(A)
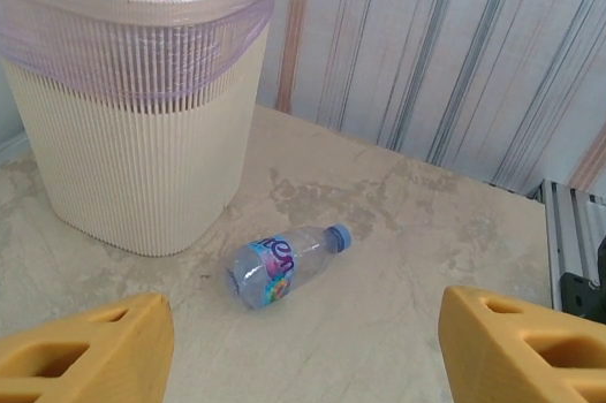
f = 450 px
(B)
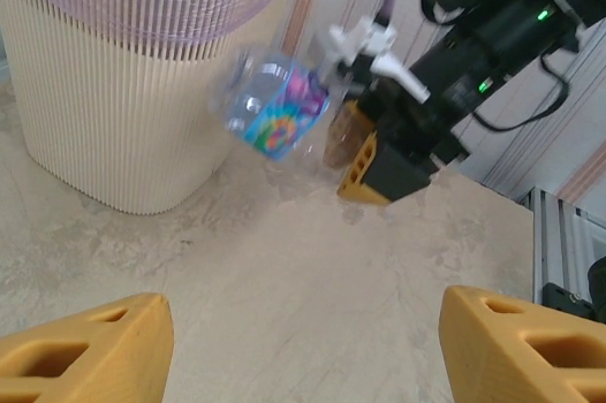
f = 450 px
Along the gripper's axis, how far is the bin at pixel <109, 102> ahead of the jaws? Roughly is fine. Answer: I'd say 279 mm.
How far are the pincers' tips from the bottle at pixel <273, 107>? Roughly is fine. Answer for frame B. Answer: 200 mm, roughly.
